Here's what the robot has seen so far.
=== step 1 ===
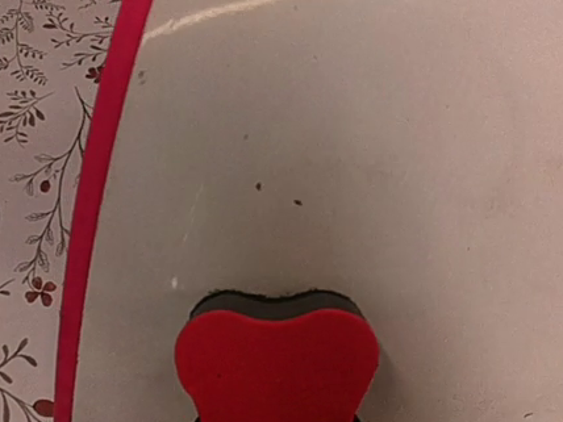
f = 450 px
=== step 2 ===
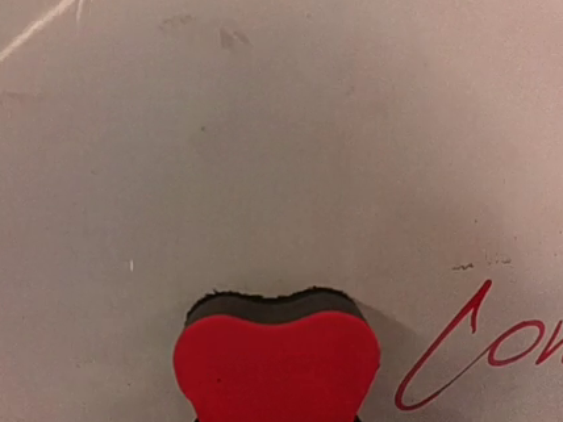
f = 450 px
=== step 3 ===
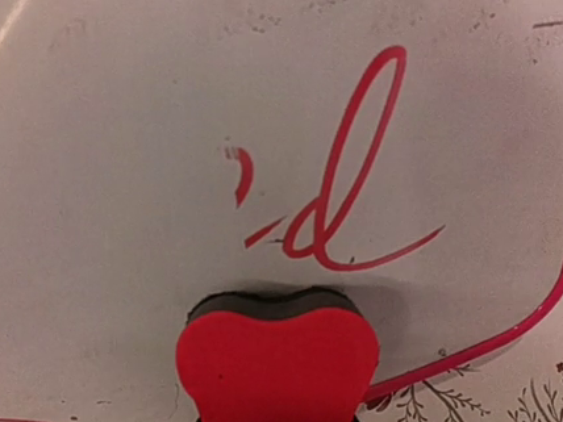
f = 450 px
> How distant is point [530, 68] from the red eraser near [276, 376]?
8.0 centimetres
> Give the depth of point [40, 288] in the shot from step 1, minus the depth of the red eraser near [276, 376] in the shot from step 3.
10.3 centimetres
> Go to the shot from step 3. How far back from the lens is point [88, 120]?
7.1 centimetres
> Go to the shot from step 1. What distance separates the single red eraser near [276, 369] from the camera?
7.9 centimetres
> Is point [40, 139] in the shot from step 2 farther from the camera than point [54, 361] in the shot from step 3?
no
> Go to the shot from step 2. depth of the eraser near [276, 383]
7.8 centimetres
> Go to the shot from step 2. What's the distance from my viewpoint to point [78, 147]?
7.5 centimetres
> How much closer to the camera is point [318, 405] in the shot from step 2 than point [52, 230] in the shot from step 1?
12.3 centimetres
